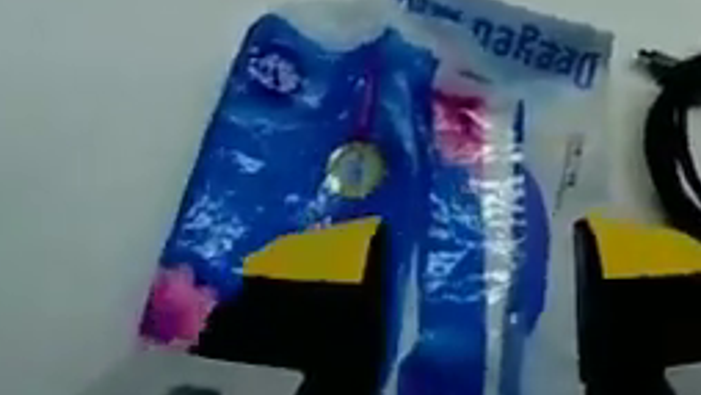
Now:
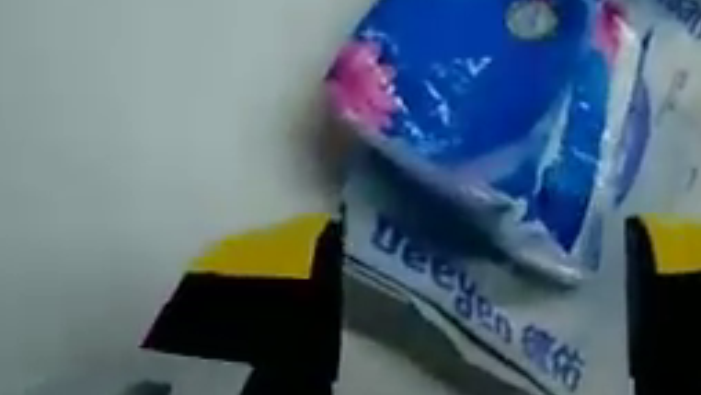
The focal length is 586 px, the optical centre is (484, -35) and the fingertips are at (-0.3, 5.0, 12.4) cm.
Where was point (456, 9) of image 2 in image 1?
[270, 184]
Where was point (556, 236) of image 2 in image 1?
out of view
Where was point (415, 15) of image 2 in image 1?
[226, 208]
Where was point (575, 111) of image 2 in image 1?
[432, 268]
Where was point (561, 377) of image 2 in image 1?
out of view
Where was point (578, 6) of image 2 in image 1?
[399, 147]
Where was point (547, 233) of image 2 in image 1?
out of view
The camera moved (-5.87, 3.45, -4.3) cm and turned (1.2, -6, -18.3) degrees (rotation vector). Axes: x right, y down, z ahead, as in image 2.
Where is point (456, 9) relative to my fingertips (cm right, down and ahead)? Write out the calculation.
Same point in image 1: (270, 184)
Lens distortion: too large to triangulate
Depth by eye ≈ 21.2 cm
Right of the camera = (x − centre x) × depth / focal length = (456 − 484) × 21.2 / 586 = -1.0 cm
Down from the camera = (y − centre y) × depth / focal length = (9 − (-35)) × 21.2 / 586 = 1.6 cm
Offset = (right, down, depth) − fingertips = (-1.0, 1.6, 21.2) − (-0.3, 5.0, 12.4) = (-0.7, -3.4, 8.8) cm
Would closing now pinch that exact spot? no
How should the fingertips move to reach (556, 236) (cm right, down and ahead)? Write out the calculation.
Same point in image 1: out of view, so can't triangulate
Depth by eye ≈ 17.8 cm
Right of the camera ≈ 2.4 cm
Down from the camera ≈ 8.9 cm
Offset = (right, down, depth) − fingertips = (2.4, 8.9, 17.8) − (-0.3, 5.0, 12.4) = (2.7, 3.9, 5.4) cm
Would closing now pinch that exact spot? no
